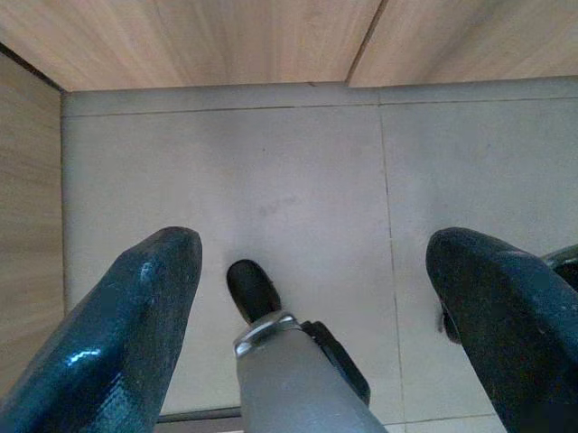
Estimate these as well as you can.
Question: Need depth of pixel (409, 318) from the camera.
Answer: 667 mm, roughly.

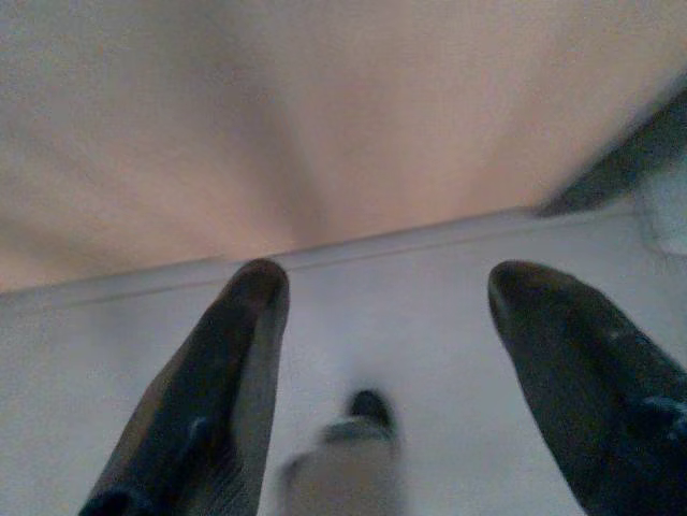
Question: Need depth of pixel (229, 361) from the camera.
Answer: 64 mm, roughly.

